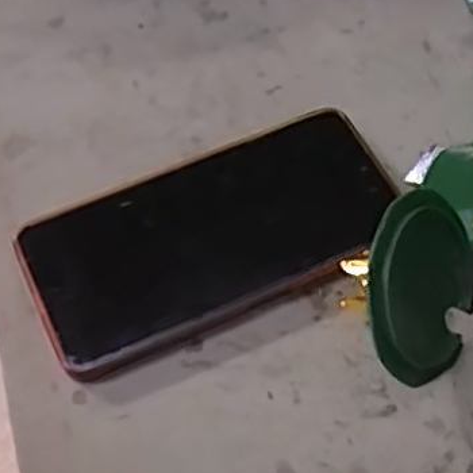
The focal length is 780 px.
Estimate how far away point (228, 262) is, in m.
0.343
